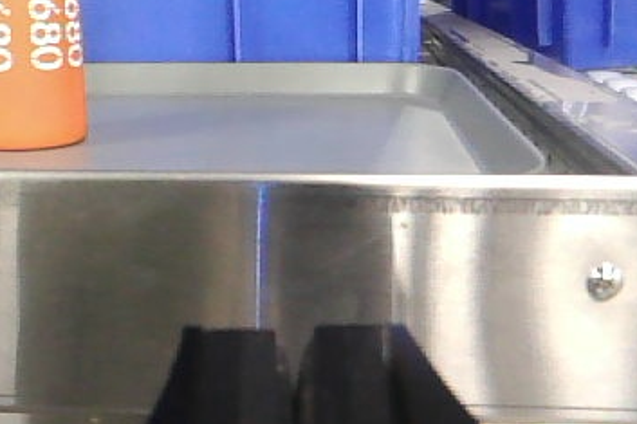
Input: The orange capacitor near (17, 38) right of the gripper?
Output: no
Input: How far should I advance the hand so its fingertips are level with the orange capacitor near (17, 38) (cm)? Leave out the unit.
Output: 21.9
